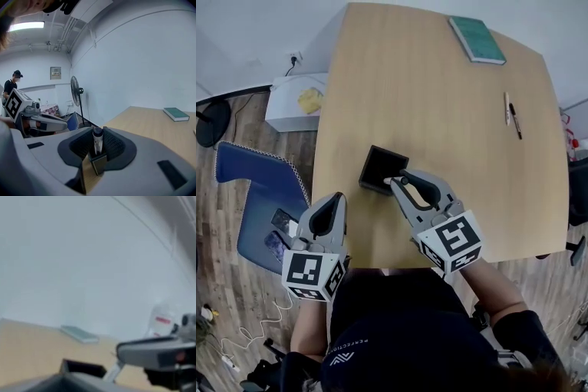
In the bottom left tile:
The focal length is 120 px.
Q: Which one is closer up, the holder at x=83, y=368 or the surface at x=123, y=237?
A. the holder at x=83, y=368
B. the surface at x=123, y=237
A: A
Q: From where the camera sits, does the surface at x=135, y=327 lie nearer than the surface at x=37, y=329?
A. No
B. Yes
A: A
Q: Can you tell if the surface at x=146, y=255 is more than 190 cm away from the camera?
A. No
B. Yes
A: A
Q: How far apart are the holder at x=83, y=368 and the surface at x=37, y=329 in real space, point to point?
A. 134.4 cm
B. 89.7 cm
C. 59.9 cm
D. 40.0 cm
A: C
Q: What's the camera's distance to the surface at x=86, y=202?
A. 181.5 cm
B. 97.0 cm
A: B
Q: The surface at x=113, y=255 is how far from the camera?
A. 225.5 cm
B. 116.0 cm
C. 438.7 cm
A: B
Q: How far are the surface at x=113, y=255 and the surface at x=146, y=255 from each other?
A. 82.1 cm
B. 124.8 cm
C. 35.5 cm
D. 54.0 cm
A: D
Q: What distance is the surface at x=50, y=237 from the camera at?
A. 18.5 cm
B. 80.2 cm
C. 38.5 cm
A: B
